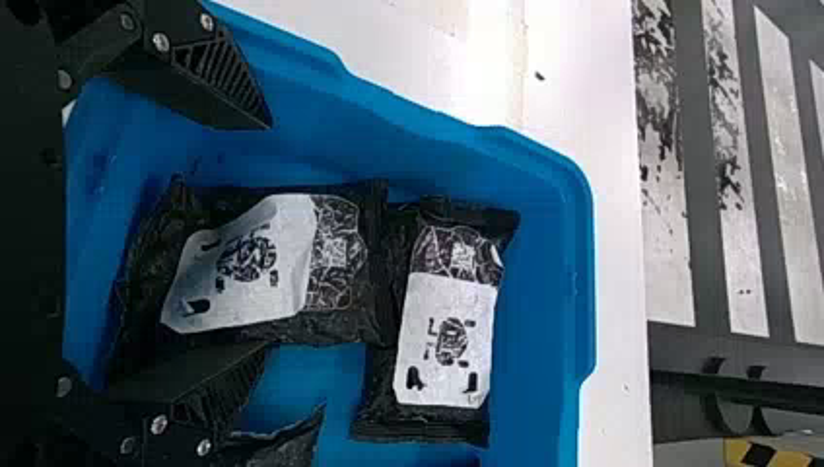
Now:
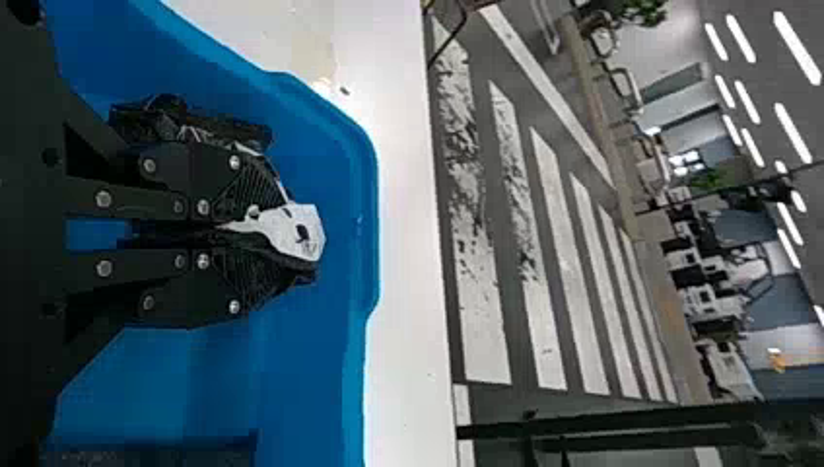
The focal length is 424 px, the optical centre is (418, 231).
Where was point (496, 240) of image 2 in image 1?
[688, 163]
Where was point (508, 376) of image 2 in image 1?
[691, 318]
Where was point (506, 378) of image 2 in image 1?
[689, 320]
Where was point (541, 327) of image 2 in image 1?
[740, 265]
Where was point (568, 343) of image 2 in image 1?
[777, 283]
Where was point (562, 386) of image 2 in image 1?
[763, 332]
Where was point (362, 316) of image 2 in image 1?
[575, 385]
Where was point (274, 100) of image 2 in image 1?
[487, 157]
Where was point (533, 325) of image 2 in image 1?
[730, 262]
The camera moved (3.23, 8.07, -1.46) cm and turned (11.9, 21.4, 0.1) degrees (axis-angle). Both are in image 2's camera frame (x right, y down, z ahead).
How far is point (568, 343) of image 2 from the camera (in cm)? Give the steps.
In image 1: (777, 283)
Lens distortion: small
Corrected for the turn = (777, 283) rotated by (-11.9, -21.4, -0.1) degrees = (571, 356)
Parallax in y = 356 - 343 = 13 px
Pixels from centre = 356 - 231 = 125 px
Depth = (focal length * move down - pixels from centre * move ahead) / parallax = (424 * 8.07 - 125 * (-1.46)) / 13 = (3421.68 - (-182.5)) / 13 = 3604.18 / 13 = 277.2 cm
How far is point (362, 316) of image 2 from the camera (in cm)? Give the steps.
In image 1: (575, 385)
Lens distortion: small
Corrected for the turn = (575, 385) rotated by (-11.9, -21.4, -0.1) degrees = (417, 480)
Parallax in y = 480 - 316 = 164 px
Pixels from centre = 480 - 231 = 249 px
Depth = (focal length * move down - pixels from centre * move ahead) / parallax = (424 * 8.07 - 249 * (-1.46)) / 164 = (3421.68 - (-363.54)) / 164 = 3785.22 / 164 = 23.1 cm
